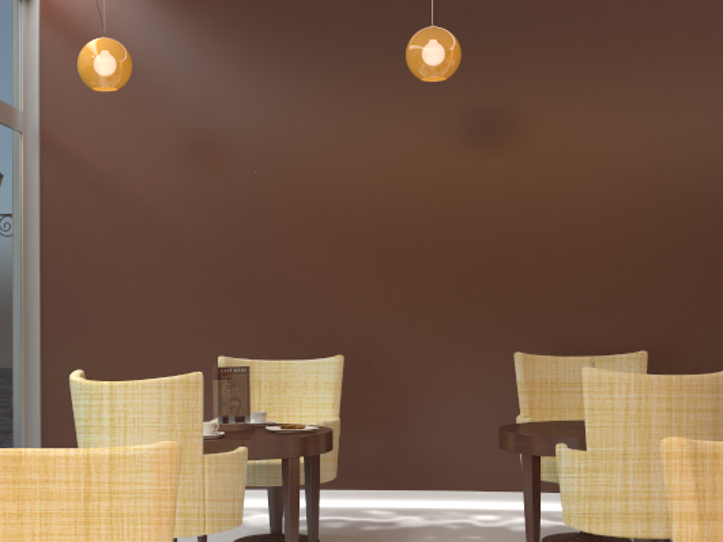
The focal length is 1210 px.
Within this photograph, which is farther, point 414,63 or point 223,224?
point 223,224

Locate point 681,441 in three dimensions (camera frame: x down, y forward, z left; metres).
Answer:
(0.29, 2.05, -0.54)

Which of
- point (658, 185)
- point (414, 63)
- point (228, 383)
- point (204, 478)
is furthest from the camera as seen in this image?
point (658, 185)

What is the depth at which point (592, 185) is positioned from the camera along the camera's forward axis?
7.68 m

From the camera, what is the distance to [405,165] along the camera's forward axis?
7.94 metres

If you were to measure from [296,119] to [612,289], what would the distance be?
2339mm

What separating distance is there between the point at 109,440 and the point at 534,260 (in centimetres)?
366

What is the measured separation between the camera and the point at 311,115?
8.03 m

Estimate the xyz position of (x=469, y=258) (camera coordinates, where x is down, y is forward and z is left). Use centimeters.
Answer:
(-8, 785, -70)

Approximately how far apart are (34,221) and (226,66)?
167 cm

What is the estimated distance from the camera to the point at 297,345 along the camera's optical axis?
7990 millimetres

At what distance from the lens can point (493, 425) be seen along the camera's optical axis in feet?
25.5

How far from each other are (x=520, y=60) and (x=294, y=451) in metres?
3.41

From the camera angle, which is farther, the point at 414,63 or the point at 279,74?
the point at 279,74

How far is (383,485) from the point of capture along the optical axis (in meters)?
7.89

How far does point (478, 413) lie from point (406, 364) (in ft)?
1.84

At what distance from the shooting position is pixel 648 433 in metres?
4.73

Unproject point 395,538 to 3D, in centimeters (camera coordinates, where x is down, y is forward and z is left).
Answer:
(148, 672, -19)

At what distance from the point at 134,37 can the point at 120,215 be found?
1.22 meters

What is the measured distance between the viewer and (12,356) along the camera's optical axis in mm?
7783

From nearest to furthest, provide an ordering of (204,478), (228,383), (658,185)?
(204,478), (228,383), (658,185)

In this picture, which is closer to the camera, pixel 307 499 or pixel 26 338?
pixel 307 499

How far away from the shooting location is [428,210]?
7908 mm
